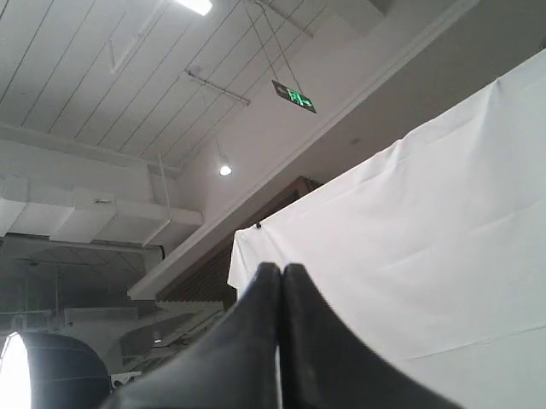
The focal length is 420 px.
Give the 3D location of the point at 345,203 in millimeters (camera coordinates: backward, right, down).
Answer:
(-955, 166, 36)

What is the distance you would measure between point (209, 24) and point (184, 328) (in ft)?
11.59

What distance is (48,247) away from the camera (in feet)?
12.45

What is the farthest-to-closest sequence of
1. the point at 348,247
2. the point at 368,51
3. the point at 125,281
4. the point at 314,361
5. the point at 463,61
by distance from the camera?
the point at 125,281 → the point at 368,51 → the point at 463,61 → the point at 348,247 → the point at 314,361

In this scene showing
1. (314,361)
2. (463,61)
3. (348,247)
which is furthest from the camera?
(463,61)

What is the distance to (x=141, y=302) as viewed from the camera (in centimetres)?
478.9

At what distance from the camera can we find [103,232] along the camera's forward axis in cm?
371.4

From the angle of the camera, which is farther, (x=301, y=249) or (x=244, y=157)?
(x=244, y=157)

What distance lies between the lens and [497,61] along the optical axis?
2.66 metres

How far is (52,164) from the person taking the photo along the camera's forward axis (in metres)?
3.39

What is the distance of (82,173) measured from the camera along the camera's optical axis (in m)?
3.52

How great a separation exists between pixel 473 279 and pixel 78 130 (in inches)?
127.07

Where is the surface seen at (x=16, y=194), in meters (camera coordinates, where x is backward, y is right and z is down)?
(-3.065, -1.843, 0.051)

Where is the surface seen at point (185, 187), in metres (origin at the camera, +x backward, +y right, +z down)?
(-4.150, -0.852, 0.003)

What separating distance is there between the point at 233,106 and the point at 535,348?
3157 mm

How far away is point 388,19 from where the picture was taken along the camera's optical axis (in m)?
2.93

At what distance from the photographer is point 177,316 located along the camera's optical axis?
499.9 centimetres

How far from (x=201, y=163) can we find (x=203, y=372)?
13.245 ft

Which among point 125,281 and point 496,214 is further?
point 125,281

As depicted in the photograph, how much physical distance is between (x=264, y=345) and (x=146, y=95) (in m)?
3.42

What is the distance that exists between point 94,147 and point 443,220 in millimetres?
3345

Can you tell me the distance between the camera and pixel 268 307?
90mm

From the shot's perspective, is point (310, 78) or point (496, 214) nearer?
point (496, 214)
